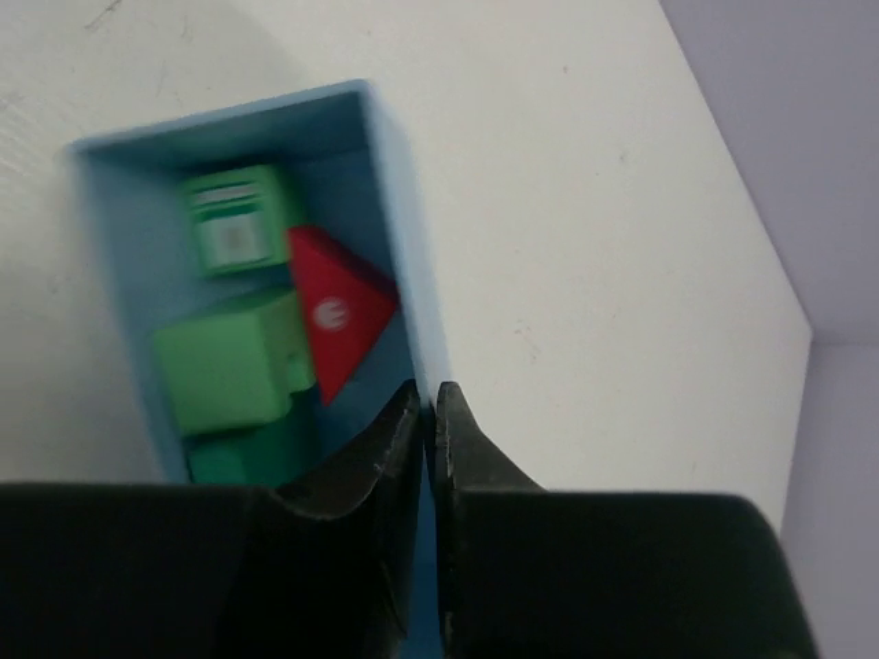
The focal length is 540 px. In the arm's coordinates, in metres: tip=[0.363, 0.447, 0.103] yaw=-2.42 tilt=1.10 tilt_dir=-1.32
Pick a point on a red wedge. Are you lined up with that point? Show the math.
Red wedge: pixel (337, 309)
Going straight down, the gripper lands at: (343, 386)
Gap right in the picture ~ -0.012 m
Gap up in the picture ~ 0.025 m
Picture right, in the arm's axes = (cos(yaw), sin(yaw)) = (cos(-2.42), sin(-2.42)) = (-0.751, -0.661)
Picture up, in the arm's axes = (-sin(yaw), cos(yaw)) = (0.661, -0.751)
Move = gap right * picture right + gap up * picture up = -0.012 * (-0.751, -0.661) + 0.025 * (0.661, -0.751) = (0.026, -0.011) m
Goal = tip + move = (0.363, 0.447) + (0.026, -0.011) = (0.389, 0.436) m
Length of the move = sqrt(0.026**2 + (-0.011)**2) = 0.028 m
Lined up (within 0.02 m)? 0.028 >= 0.02, so no
